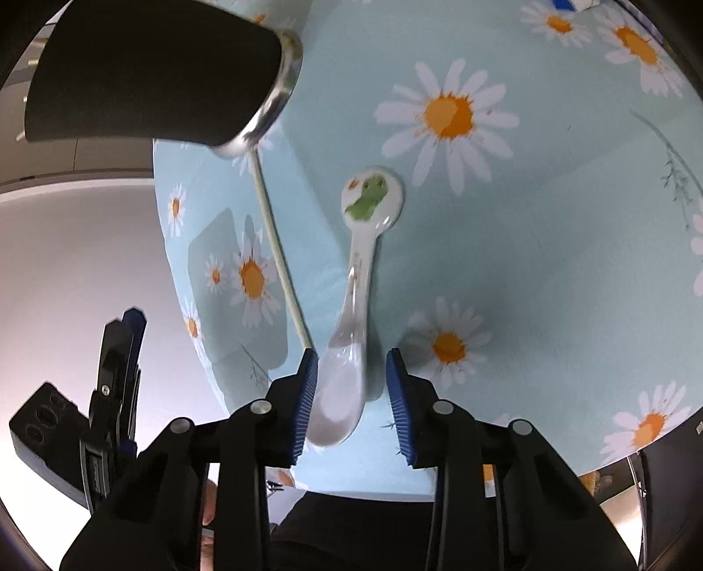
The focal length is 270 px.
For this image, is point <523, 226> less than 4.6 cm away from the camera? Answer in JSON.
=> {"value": false}
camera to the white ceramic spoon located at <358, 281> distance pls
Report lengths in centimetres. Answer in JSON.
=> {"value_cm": 12.8}
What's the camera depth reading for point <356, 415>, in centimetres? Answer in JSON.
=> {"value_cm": 13.0}
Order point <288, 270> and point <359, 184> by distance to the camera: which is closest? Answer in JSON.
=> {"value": "point <359, 184>"}
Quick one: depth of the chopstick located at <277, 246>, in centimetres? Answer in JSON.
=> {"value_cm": 15.9}
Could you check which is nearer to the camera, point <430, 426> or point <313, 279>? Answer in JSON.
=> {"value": "point <430, 426>"}
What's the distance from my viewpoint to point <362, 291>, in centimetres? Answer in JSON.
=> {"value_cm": 12.7}
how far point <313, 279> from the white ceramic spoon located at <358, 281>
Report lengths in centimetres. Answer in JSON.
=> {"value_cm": 3.2}
